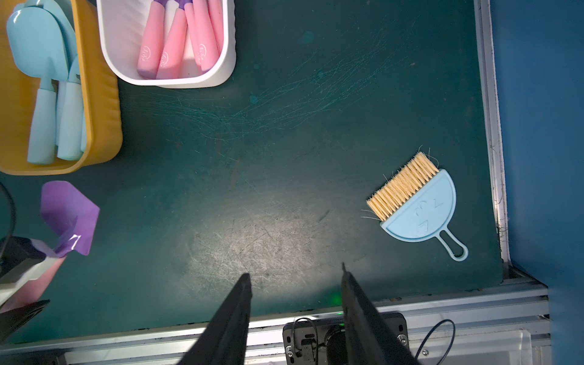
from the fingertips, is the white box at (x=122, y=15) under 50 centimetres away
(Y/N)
Y

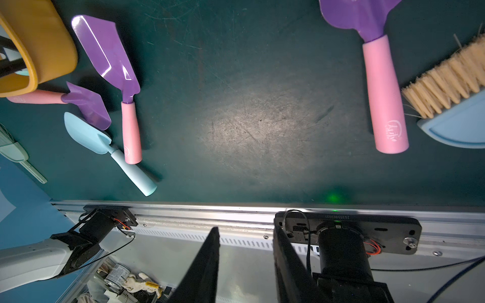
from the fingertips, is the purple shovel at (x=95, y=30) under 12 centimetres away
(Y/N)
N

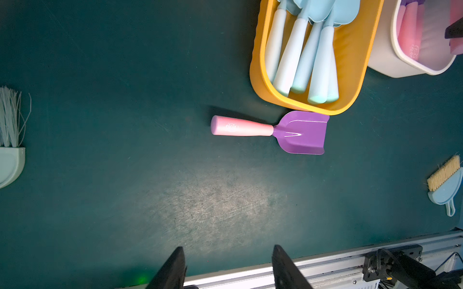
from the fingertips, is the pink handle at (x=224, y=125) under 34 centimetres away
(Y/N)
Y

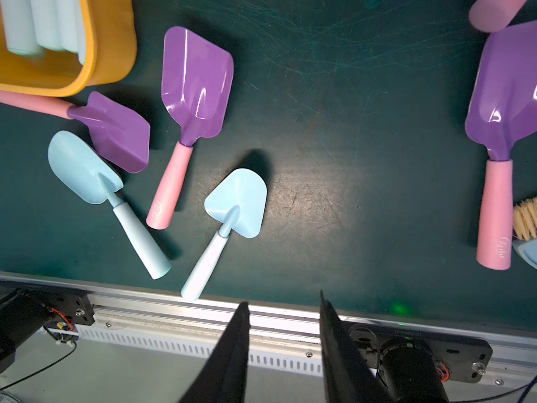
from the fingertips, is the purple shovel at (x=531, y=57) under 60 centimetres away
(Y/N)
Y

